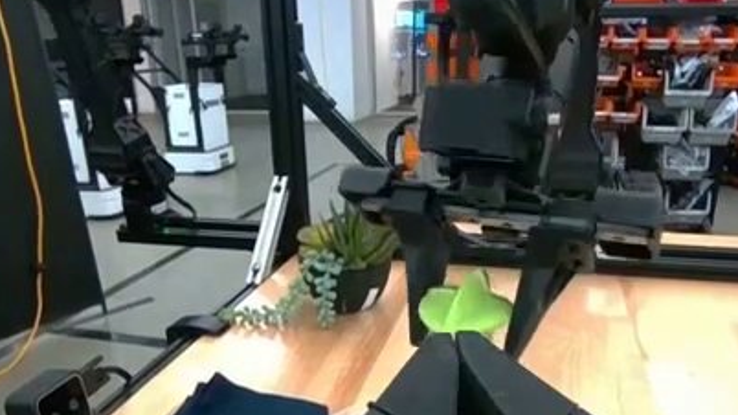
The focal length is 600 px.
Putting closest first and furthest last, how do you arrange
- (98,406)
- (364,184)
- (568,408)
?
(568,408)
(364,184)
(98,406)

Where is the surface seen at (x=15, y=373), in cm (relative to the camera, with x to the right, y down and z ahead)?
(-115.0, 54.3, 193.3)

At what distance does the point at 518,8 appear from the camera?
0.284 metres

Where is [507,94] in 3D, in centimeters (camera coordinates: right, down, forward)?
(6.4, -5.1, 27.5)

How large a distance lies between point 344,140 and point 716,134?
5.307 feet

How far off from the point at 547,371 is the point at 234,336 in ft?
0.961

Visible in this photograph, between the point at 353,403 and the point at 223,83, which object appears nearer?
the point at 353,403

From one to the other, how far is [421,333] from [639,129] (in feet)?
6.361

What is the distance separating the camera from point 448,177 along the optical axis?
327 millimetres

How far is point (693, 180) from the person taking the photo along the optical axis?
2011mm

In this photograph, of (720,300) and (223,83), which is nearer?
(720,300)

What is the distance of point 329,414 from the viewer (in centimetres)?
43.4

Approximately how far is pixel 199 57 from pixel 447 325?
373.0cm

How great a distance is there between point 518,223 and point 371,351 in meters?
0.261

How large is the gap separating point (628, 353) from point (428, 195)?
29.8 cm

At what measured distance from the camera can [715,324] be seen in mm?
561

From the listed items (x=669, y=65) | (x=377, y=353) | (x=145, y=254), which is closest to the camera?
(x=377, y=353)

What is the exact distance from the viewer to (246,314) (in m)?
0.602

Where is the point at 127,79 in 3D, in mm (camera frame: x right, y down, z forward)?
(-306, -161, 781)

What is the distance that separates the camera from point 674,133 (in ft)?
6.309

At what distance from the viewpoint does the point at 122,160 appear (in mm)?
786

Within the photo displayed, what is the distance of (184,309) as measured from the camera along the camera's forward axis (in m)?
2.353

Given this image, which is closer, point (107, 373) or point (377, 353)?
point (107, 373)
